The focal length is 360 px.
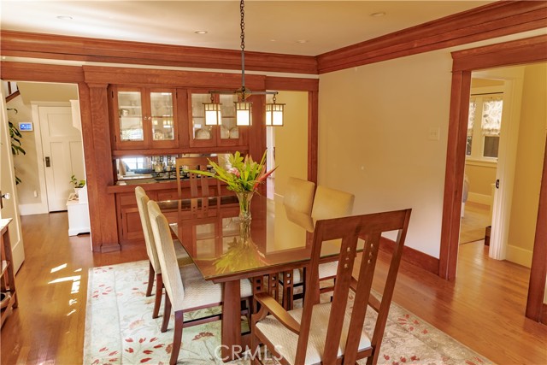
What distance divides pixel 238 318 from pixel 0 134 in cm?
303

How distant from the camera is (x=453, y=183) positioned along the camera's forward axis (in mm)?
3410

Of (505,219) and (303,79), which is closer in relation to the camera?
(505,219)

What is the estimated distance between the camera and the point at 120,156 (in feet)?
14.4

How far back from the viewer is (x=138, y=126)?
445 cm

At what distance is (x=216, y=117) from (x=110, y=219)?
2.45 metres

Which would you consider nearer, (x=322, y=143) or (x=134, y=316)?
(x=134, y=316)

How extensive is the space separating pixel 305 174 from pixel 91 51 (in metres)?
3.66

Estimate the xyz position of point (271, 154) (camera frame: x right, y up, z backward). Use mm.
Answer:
(-59, 778, -9953)

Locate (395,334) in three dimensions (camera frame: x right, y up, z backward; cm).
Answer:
(88, -110, -260)

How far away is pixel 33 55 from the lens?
3.80 metres

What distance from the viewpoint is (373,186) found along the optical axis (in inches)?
173

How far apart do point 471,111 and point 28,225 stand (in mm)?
7826

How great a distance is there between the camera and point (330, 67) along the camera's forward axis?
495 cm

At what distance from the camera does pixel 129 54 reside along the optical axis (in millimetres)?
4148

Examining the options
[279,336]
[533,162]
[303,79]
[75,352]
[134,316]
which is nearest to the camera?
[279,336]

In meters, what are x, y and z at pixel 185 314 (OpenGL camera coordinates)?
(-0.71, -1.06, -2.89)

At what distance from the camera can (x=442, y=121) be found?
138 inches

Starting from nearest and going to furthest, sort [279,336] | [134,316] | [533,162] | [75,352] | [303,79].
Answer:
[279,336] → [75,352] → [134,316] → [533,162] → [303,79]

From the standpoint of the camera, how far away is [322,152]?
5.33 meters

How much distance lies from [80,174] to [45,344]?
14.7 feet

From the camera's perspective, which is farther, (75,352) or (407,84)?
(407,84)

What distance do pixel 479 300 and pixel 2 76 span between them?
5077 millimetres
